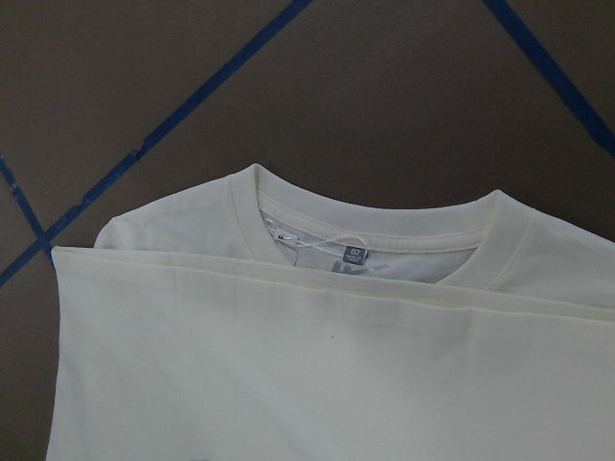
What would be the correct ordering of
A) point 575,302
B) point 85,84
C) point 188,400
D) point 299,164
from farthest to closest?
1. point 85,84
2. point 188,400
3. point 299,164
4. point 575,302

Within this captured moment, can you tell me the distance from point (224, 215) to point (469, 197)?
0.567 feet

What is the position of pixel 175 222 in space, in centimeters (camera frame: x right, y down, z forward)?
(-10.4, -0.5, 34.7)

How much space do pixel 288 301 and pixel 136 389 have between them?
158 millimetres

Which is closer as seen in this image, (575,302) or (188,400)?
(575,302)

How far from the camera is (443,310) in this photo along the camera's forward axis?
28.3 cm

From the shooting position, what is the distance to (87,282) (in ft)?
1.241

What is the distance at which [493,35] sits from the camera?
0.273 metres

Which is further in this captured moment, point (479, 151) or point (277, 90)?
point (277, 90)

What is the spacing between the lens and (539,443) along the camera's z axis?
0.875 feet

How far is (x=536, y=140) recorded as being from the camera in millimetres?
267

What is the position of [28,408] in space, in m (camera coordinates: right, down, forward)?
(-0.259, 0.166, 0.408)

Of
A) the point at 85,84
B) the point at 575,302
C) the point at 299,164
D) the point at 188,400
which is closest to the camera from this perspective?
the point at 575,302

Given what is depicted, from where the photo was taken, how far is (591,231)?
0.258 metres

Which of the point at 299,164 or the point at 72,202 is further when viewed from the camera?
the point at 72,202

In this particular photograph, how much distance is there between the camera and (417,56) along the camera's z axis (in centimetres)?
28.9

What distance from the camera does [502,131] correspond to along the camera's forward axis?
273 mm

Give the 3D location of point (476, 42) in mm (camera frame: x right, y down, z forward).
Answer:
(104, -116, 277)

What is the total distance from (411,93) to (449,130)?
3.5cm

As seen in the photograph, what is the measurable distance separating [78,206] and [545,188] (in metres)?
0.360

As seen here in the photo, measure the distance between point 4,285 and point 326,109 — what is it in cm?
34.4

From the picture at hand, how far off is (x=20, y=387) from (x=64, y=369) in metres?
0.061

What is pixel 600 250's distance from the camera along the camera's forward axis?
25.6 centimetres
